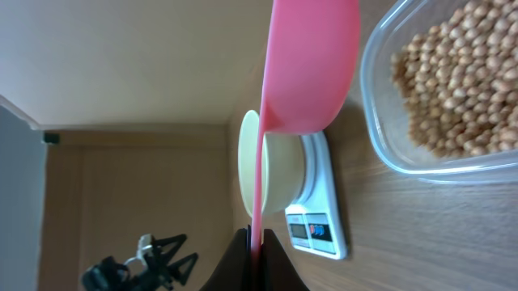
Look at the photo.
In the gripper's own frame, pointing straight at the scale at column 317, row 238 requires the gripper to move down.
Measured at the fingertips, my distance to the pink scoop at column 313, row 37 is 0.08 meters.
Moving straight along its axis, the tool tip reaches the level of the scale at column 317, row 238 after 0.22 meters.
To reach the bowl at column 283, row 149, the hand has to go right.
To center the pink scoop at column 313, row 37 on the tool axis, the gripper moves 0.02 meters to the right and 0.07 meters up.
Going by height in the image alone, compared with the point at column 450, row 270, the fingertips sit higher.
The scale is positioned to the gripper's right.
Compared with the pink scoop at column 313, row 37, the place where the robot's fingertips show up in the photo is lower.
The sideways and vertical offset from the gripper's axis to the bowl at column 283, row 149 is 0.03 meters to the right and 0.08 meters down.
